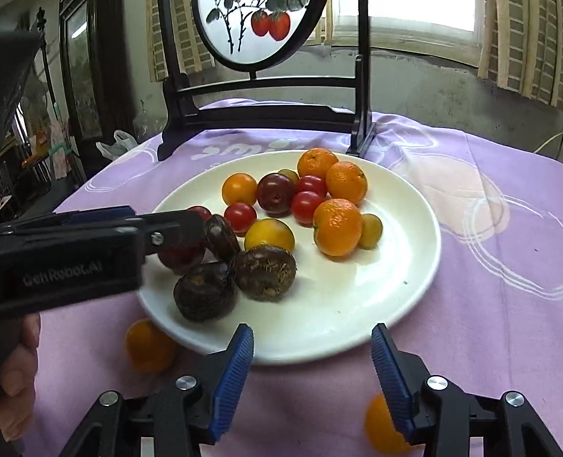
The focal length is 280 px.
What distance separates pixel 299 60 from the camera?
0.900 m

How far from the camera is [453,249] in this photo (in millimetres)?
207

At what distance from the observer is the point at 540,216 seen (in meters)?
0.214

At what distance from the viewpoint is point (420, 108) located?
821mm

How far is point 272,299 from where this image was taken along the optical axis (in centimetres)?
19.2

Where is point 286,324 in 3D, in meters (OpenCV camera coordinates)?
(0.003, 0.063, 0.174)

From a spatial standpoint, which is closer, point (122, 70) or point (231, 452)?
point (231, 452)

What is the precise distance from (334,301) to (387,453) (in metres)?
0.108

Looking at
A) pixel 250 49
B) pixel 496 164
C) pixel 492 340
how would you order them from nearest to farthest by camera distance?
pixel 492 340
pixel 496 164
pixel 250 49

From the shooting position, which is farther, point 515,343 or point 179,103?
point 179,103

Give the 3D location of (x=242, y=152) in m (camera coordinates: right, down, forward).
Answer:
(-0.060, -0.113, 0.398)

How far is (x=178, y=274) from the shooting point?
0.697ft

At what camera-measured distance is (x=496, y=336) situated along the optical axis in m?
0.139

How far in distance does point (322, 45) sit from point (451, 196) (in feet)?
2.782

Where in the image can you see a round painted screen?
(262, 11)

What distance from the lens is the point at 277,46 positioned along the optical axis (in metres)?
0.318

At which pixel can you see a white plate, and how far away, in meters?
(401, 286), 0.173 meters

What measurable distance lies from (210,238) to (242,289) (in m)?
0.045

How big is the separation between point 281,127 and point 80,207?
1.133 ft
